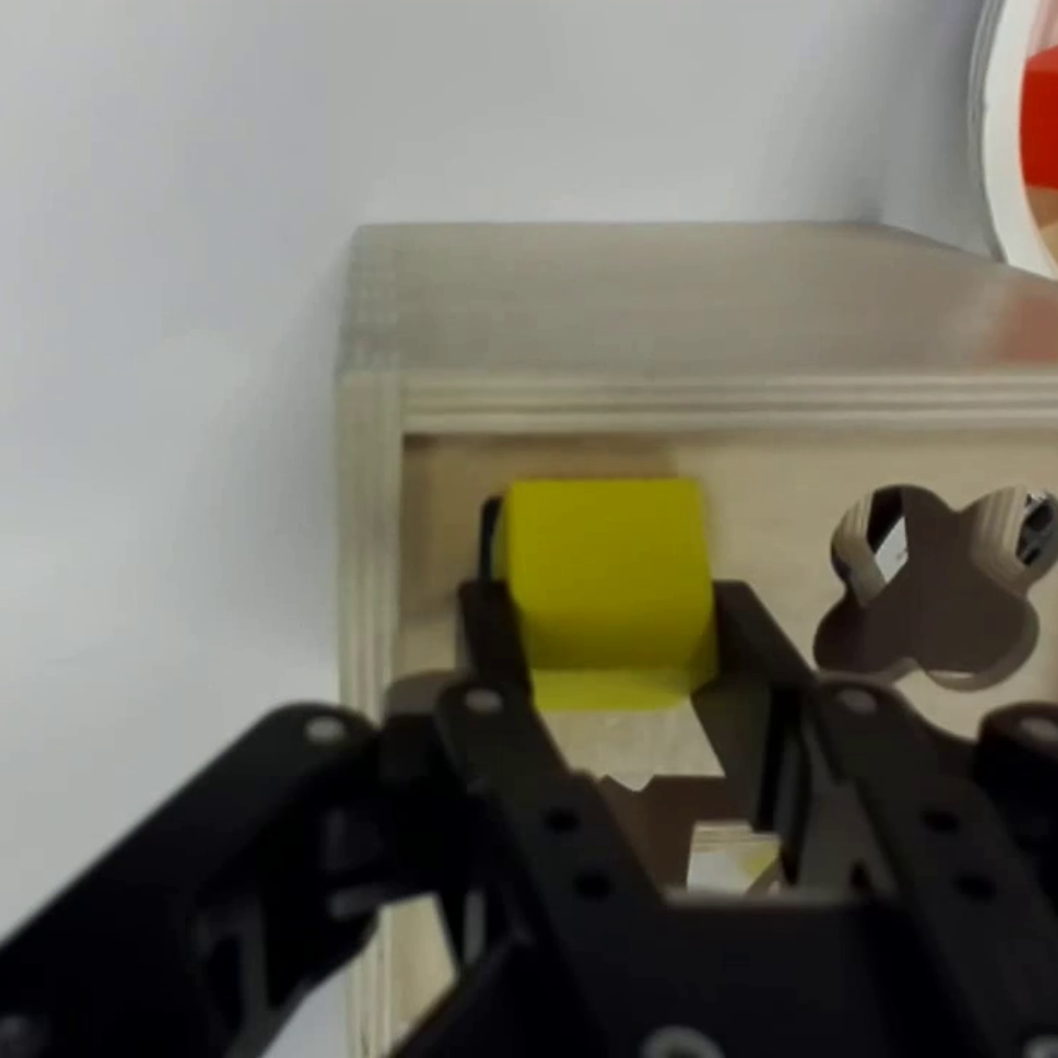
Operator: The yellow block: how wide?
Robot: 3.0 centimetres.
